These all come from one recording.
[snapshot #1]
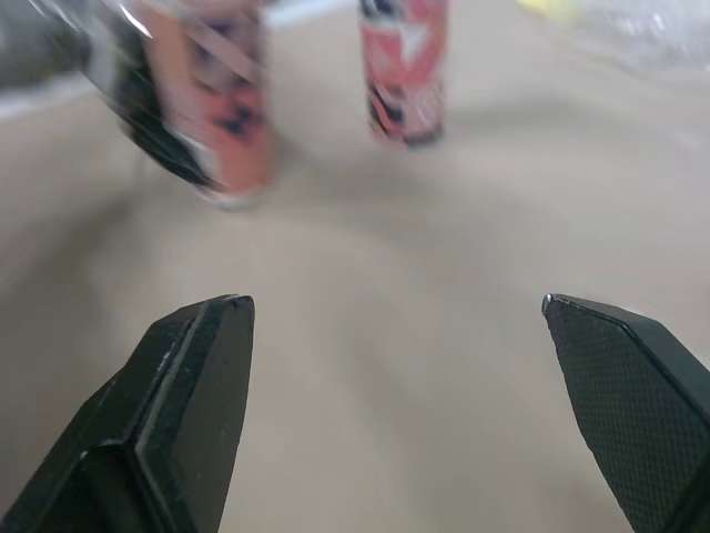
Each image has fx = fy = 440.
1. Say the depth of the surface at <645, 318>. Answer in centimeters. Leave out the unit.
8
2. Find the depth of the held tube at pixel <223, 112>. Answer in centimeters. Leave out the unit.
27
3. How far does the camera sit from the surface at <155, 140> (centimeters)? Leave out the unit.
28
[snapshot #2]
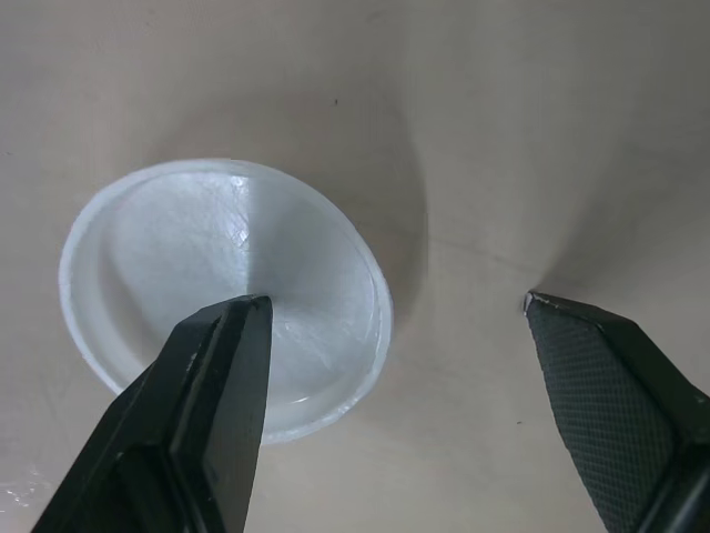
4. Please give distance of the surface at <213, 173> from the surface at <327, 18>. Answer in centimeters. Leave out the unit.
4
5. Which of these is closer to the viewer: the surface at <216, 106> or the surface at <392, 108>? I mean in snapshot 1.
surface at <216, 106>
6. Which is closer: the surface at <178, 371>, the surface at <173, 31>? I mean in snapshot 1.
surface at <178, 371>
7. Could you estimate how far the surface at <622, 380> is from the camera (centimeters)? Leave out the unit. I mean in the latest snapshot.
7
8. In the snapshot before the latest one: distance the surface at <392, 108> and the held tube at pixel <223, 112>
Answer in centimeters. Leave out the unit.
14
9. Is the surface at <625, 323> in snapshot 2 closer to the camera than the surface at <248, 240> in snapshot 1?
yes
